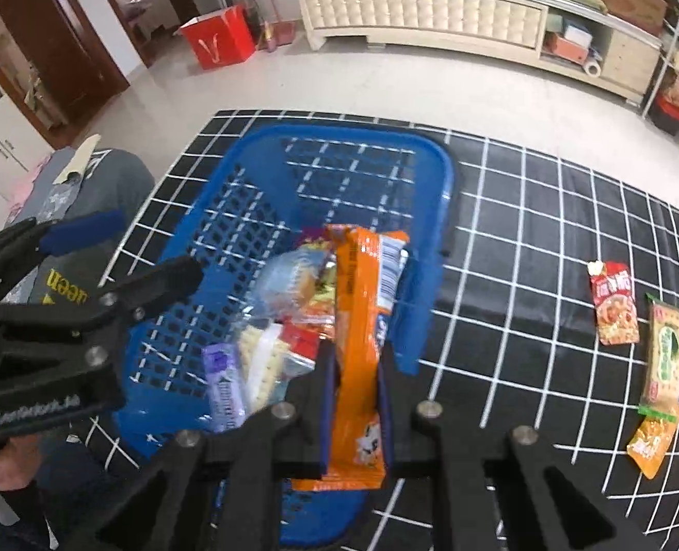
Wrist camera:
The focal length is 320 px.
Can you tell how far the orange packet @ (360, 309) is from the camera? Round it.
about 5 in
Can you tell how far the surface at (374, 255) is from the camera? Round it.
about 5 in
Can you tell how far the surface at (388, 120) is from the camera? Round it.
about 15 in
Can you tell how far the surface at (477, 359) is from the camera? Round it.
about 10 in
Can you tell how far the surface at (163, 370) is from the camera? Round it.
about 8 in
